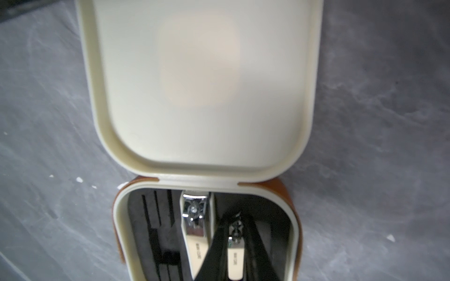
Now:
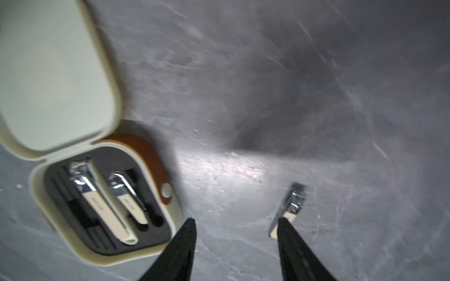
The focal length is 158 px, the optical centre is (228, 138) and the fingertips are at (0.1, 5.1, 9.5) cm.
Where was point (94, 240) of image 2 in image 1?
[161, 278]
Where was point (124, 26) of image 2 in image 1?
[346, 30]
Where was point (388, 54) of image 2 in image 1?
out of view
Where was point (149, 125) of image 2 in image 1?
[300, 169]
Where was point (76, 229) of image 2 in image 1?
[143, 259]
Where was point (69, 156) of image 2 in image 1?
[195, 188]
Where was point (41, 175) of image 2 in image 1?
[133, 192]
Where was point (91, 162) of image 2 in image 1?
[212, 198]
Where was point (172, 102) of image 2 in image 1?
[351, 153]
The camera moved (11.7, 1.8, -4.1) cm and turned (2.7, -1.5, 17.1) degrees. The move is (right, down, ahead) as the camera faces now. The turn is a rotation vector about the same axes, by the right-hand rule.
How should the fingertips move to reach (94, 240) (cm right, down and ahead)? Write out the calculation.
Match in image 1: (161, 278)
Lens distortion: small
With the camera's turn undone = (161, 278) rotated by (-2.7, 1.5, -17.1) degrees = (210, 304)
Shift in x = 210 - 94 = 116 px
Pixels from centre = 210 - 228 = -18 px
Depth = (focal length × move right - pixels from centre × move ahead) / shift = (158 × 11.7 - (-18) × (-4.1)) / 116 = (1848.6 - 73.8) / 116 = 1774.8 / 116 = 15.3 cm
Right of the camera ≈ -13.0 cm
Down from the camera ≈ 9.3 cm
Offset = (right, down, depth) - fingertips = (-13.0, 9.3, 15.3) - (0.1, 5.1, 9.5) = (-13.1, 4.2, 5.8) cm
Would the fingertips close on that exact spot? no
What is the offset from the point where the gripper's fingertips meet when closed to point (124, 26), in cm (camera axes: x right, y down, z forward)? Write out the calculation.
Match in image 1: (346, 30)
Lens distortion: small
With the camera's turn undone = (346, 30) rotated by (-2.7, 1.5, -17.1) degrees = (313, 9)
Shift in x = 313 - 124 = 189 px
Pixels from centre = 313 - 228 = 85 px
Depth = (focal length × move right - pixels from centre × move ahead) / shift = (158 × 11.7 - 85 × (-4.1)) / 189 = (1848.6 - (-348.5)) / 189 = 2197.1 / 189 = 11.6 cm
Right of the camera ≈ -7.7 cm
Down from the camera ≈ -7.7 cm
Offset = (right, down, depth) - fingertips = (-7.7, -7.7, 11.6) - (0.1, 5.1, 9.5) = (-7.8, -12.8, 2.1) cm
Would the fingertips close on that exact spot? no
